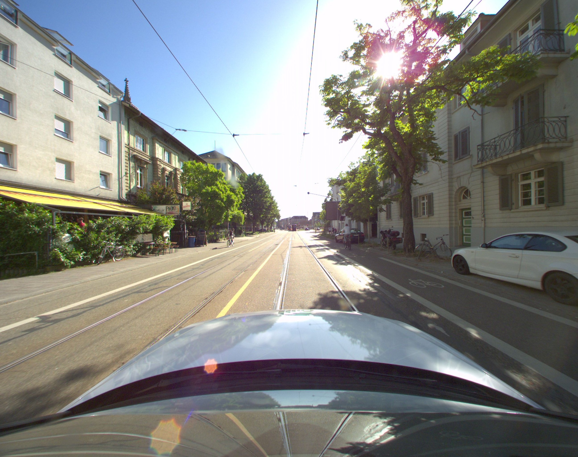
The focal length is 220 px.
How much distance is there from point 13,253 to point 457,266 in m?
16.6

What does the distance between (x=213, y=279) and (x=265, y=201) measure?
4636 centimetres

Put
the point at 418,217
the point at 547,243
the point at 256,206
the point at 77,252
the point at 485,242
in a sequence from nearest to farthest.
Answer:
the point at 547,243
the point at 485,242
the point at 77,252
the point at 418,217
the point at 256,206

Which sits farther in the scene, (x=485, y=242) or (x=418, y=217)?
(x=418, y=217)

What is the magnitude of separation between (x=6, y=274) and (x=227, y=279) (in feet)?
31.4

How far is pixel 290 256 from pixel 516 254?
863cm

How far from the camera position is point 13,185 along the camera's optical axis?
11648 mm

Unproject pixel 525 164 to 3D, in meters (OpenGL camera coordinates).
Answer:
(10.33, 2.75, -9.63)

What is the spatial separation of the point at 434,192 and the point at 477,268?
1103 cm

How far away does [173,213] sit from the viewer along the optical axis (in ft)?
64.7

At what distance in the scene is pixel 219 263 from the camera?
9836mm

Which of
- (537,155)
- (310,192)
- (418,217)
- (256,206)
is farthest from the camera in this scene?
(256,206)

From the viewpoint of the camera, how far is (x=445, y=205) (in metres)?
14.3

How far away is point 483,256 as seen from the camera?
19.7 feet

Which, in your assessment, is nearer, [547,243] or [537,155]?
[547,243]

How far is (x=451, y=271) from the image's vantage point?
7137 millimetres

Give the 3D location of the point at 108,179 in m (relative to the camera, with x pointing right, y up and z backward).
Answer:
(-15.94, 4.04, -18.68)

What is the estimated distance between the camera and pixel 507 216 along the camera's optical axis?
34.4 feet

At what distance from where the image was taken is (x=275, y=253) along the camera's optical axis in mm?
12840

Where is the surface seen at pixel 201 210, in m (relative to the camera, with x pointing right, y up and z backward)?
(-10.15, 1.86, -23.84)

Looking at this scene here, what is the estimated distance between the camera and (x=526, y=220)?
9.61 metres

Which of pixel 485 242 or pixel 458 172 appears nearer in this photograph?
pixel 485 242

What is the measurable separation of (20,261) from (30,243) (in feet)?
2.47
